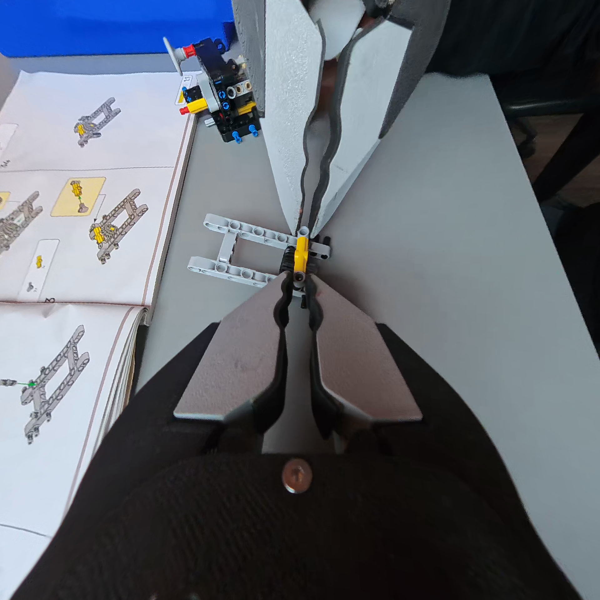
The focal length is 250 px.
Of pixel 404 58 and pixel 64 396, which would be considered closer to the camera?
pixel 404 58

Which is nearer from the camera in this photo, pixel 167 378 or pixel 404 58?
pixel 167 378

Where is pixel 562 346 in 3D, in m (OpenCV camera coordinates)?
(0.160, 0.028, 0.153)

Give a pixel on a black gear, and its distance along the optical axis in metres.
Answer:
(287, 260), 0.166 metres

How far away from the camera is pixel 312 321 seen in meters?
0.110

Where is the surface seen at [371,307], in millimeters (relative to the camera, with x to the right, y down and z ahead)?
(47, 5, 168)

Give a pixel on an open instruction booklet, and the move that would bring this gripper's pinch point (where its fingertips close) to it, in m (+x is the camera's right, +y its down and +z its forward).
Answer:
(81, 211), offset (-0.174, -0.056, 0.048)

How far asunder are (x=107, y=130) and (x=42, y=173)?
2.68 inches

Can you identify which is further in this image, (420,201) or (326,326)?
(420,201)

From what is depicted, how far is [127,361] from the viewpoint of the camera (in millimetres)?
150

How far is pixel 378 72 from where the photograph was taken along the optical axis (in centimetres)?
11.6

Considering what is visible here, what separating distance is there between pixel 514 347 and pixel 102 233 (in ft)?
0.972

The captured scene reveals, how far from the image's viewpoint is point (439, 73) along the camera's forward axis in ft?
0.822

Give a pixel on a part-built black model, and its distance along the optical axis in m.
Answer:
(223,94), 0.197 m

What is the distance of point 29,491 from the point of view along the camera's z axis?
0.436ft

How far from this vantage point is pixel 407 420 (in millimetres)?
64

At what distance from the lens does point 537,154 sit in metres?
1.106

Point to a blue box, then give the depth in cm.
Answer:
(97, 22), 25.9 cm

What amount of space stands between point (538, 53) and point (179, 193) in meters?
0.353

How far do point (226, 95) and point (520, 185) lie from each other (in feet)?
0.794

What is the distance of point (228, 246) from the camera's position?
0.535 feet
